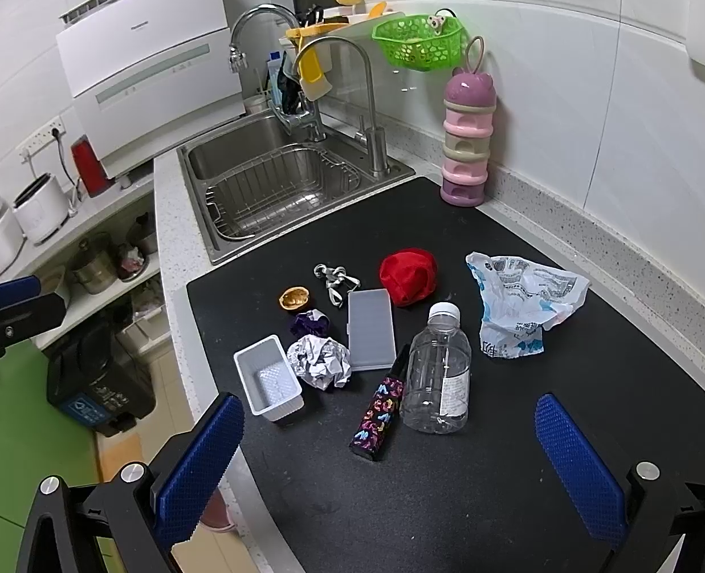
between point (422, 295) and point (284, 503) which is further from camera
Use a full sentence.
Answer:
Of the two, point (422, 295) and point (284, 503), the farther is point (422, 295).
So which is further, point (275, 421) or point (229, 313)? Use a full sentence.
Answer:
Between point (229, 313) and point (275, 421), the one that lies farther from the camera is point (229, 313).
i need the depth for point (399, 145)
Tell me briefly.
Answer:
Point (399, 145) appears at a camera distance of 71.8 cm.
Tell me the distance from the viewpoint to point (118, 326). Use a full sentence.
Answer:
From the look of it, point (118, 326) is 133.9 cm from the camera.
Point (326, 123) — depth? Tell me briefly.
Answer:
From the lens, point (326, 123) is about 91.6 cm away.
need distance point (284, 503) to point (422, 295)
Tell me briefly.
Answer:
The Euclidean distance from point (284, 503) to point (422, 295) measures 27.1 cm.
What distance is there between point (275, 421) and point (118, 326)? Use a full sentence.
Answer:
The direct distance between point (275, 421) and point (118, 326) works out to 142.3 cm.
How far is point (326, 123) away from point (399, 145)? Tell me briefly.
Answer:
The estimated distance from point (399, 145) to point (326, 123) is 30.7 cm.
